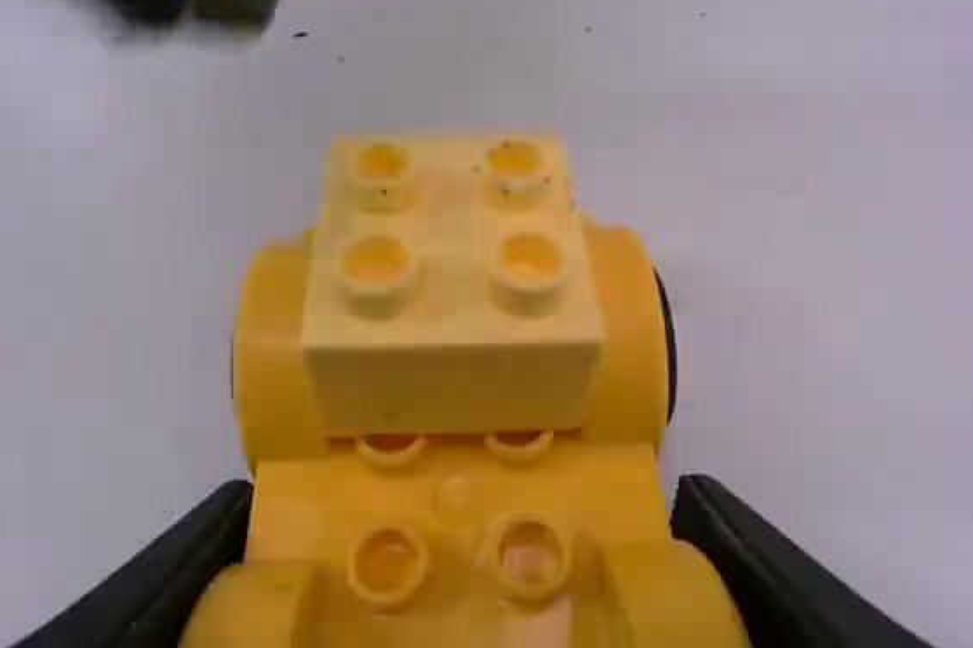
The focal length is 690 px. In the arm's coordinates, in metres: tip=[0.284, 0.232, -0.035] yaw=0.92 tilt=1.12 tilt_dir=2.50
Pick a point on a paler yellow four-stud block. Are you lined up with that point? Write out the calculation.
Paler yellow four-stud block: at (449, 314)
Spot straight below the gripper: (477, 518)
Gap right in the image ≈ -0.002 m
Gap up in the image ≈ 0.011 m
Image right, in the arm's axes = (cos(yaw), sin(yaw)) = (cos(0.92), sin(0.92)) = (0.606, 0.796)
Image up, in the arm's axes = (-sin(yaw), cos(yaw)) = (-0.796, 0.606)
Move = gap right * image right + gap up * image up = -0.002 * (0.606, 0.796) + 0.011 * (-0.796, 0.606) = (-0.010, 0.005) m
Goal = tip + move = (0.284, 0.232) + (-0.010, 0.005) = (0.274, 0.237) m
Length of the move = sqrt((-0.010)^2 + 0.005^2) = 0.011 m
Lined up (within 0.02 m)? 0.011 < 0.02, so yes
